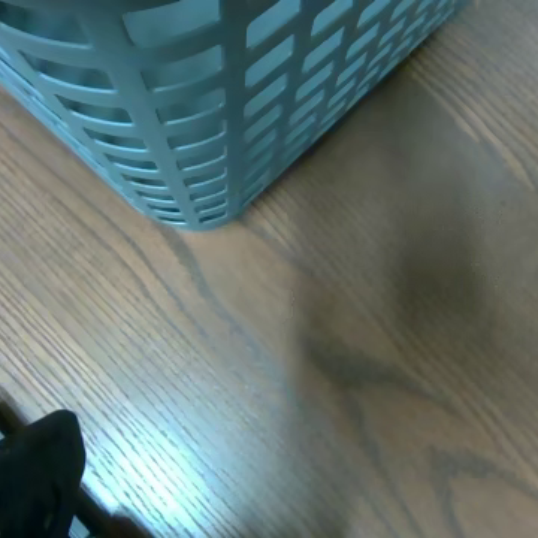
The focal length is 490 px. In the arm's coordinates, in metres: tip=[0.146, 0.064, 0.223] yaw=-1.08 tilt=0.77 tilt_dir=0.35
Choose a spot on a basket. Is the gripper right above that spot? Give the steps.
Basket: at (186, 90)
Going straight down, the gripper lands at: (264, 428)
Offset right in the image ≈ -0.037 m
Offset up in the image ≈ 0.106 m
Image right, in the arm's axes = (cos(yaw), sin(yaw)) = (cos(-1.08), sin(-1.08)) = (0.471, -0.882)
Image up, in the arm's axes = (-sin(yaw), cos(yaw)) = (0.882, 0.471)
Move = offset right · image right + offset up · image up = -0.037 · (0.471, -0.882) + 0.106 · (0.882, 0.471) = (0.076, 0.083) m
New position = tip + move = (0.146, 0.064) + (0.076, 0.083) = (0.222, 0.147) m
Distance to move = √(0.076² + 0.083²) = 0.113 m
Lined up (within 0.02 m)? 0.113 ≥ 0.02, so no
